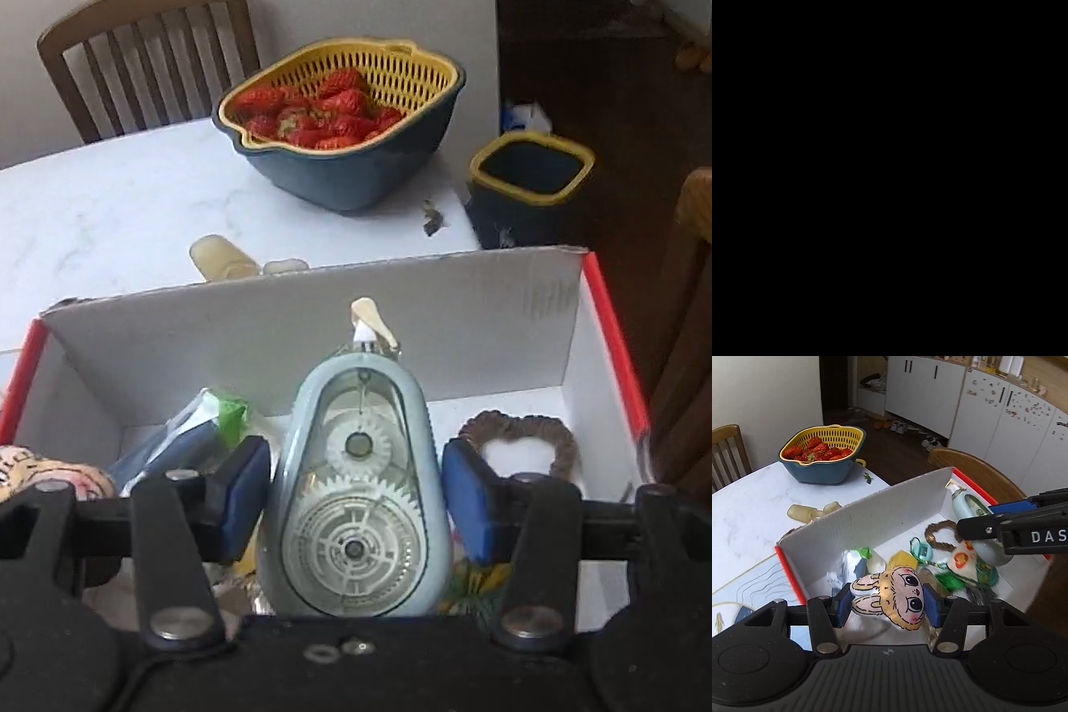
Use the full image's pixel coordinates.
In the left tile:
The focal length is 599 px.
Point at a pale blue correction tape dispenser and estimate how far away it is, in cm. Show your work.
Position in the image: (357, 486)
Edge pixels: (280, 457), (436, 457)
Apparent size = 436 − 280 = 156 px
Actual size ≈ 3.5 cm
Distance = focal length × actual size ÷ apparent size = 599 × 3.5 ÷ 156 = 13.4 cm
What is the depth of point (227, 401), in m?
0.326
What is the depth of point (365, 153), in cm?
39.9
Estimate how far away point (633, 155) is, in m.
1.683
